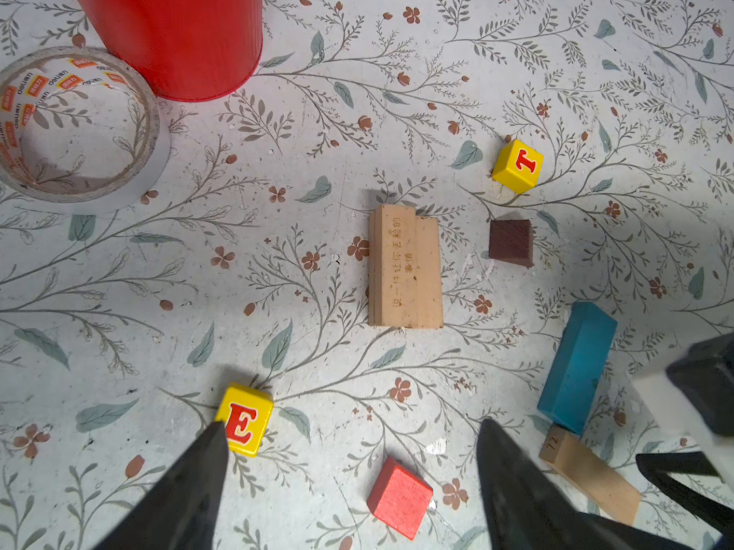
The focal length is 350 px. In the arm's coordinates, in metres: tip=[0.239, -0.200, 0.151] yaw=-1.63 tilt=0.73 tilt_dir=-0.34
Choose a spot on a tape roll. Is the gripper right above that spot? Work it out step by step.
Tape roll: at (72, 129)
Spot straight below the gripper: (295, 378)
Gap right in the picture ≈ -0.145 m
Gap up in the picture ≈ 0.146 m
Picture right, in the arm's axes = (cos(yaw), sin(yaw)) = (cos(-1.63), sin(-1.63)) = (-0.059, -0.998)
Picture up, in the arm's axes = (-sin(yaw), cos(yaw)) = (0.998, -0.059)
Move = gap right × picture right + gap up × picture up = -0.145 × (-0.059, -0.998) + 0.146 × (0.998, -0.059) = (0.154, 0.136) m
Goal = tip + move = (0.239, -0.200) + (0.154, 0.136) = (0.393, -0.064) m
Distance to move = √(0.154² + 0.136²) = 0.205 m
Lined up (within 0.02 m)? 0.205 ≥ 0.02, so no
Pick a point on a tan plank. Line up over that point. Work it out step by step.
Tan plank: at (564, 453)
Spot straight below the gripper: (295, 378)
Gap right in the picture ≈ 0.191 m
Gap up in the picture ≈ -0.054 m
Picture right, in the arm's axes = (cos(yaw), sin(yaw)) = (cos(-1.63), sin(-1.63)) = (-0.059, -0.998)
Picture up, in the arm's axes = (-sin(yaw), cos(yaw)) = (0.998, -0.059)
Move = gap right × picture right + gap up × picture up = 0.191 × (-0.059, -0.998) + (-0.054) × (0.998, -0.059) = (-0.065, -0.187) m
Goal = tip + move = (0.239, -0.200) + (-0.065, -0.187) = (0.174, -0.387) m
Distance to move = √((-0.065)² + (-0.187)²) = 0.198 m
Lined up already (within 0.02 m)? 0.198 ≥ 0.02, so no
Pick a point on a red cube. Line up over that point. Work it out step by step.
Red cube: at (401, 494)
Spot straight below the gripper: (295, 378)
Gap right in the picture ≈ 0.066 m
Gap up in the picture ≈ -0.064 m
Picture right, in the arm's axes = (cos(yaw), sin(yaw)) = (cos(-1.63), sin(-1.63)) = (-0.059, -0.998)
Picture up, in the arm's axes = (-sin(yaw), cos(yaw)) = (0.998, -0.059)
Move = gap right × picture right + gap up × picture up = 0.066 × (-0.059, -0.998) + (-0.064) × (0.998, -0.059) = (-0.068, -0.062) m
Goal = tip + move = (0.239, -0.200) + (-0.068, -0.062) = (0.171, -0.262) m
Distance to move = √((-0.068)² + (-0.062)²) = 0.092 m
Lined up already (within 0.02 m)? 0.092 ≥ 0.02, so no
